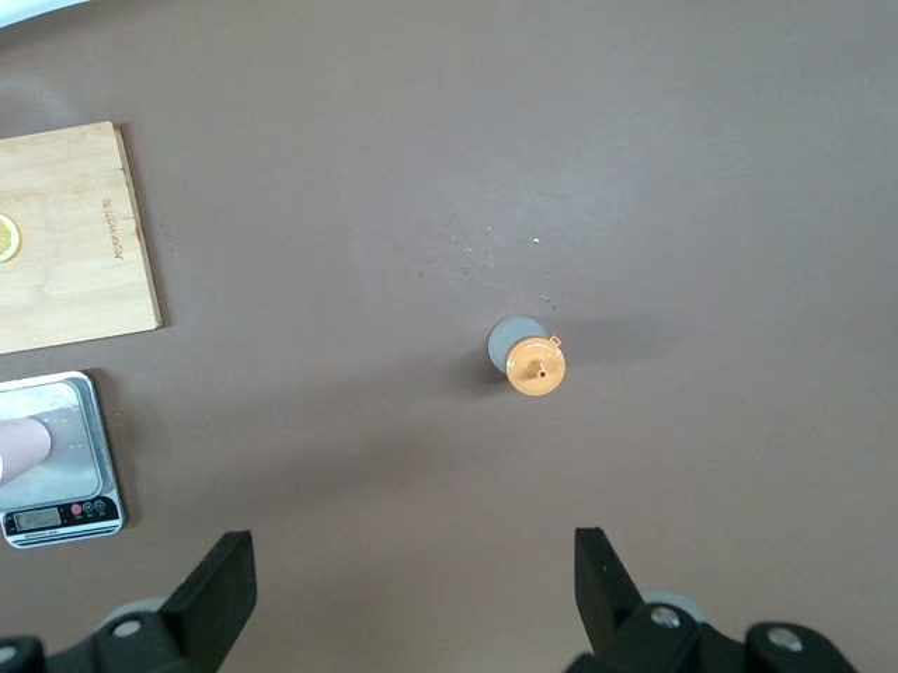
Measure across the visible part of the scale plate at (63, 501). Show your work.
True span: about 20.4 cm
Edge pixels: (39, 377), (66, 540)
Span in pixels = sqrt((66 - 39)^2 + (540 - 377)^2) = 165 px
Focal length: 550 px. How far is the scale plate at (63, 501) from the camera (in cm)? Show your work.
Depth = focal length * true span / span in pixels = 550 * 20.4 / 165 = 68.0 cm
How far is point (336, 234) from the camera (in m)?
0.635
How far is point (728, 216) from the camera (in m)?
0.624
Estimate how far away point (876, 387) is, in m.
0.643
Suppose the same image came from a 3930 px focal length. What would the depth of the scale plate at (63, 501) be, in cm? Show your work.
Depth = focal length * true span / span in pixels = 3930 * 20.4 / 165 = 485.9 cm
